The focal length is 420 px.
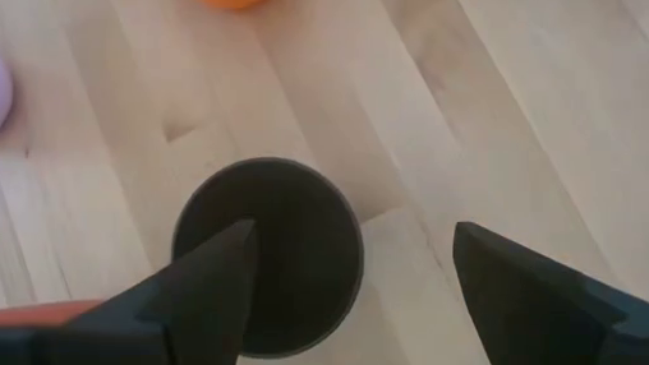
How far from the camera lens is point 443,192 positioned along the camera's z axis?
27.2 centimetres

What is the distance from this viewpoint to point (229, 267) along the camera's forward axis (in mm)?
80

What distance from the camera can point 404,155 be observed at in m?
0.278

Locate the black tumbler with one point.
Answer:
[267, 259]

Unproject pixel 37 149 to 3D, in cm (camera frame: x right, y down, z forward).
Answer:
(-22.2, -2.5, 31.8)

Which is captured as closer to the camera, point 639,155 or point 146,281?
point 146,281

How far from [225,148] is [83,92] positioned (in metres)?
0.126

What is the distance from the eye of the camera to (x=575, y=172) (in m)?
0.262

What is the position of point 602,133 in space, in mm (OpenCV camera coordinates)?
(178, -32, 262)

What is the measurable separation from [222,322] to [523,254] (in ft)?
0.201

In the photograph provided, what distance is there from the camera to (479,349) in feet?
0.843

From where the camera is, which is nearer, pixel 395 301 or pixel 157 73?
pixel 395 301

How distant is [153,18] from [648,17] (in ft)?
1.142

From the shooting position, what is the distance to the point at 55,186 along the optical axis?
0.312 m

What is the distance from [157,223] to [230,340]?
0.775 ft

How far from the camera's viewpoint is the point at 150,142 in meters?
0.305

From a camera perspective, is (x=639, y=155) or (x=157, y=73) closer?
(x=639, y=155)

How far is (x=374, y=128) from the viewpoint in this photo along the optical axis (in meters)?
0.283
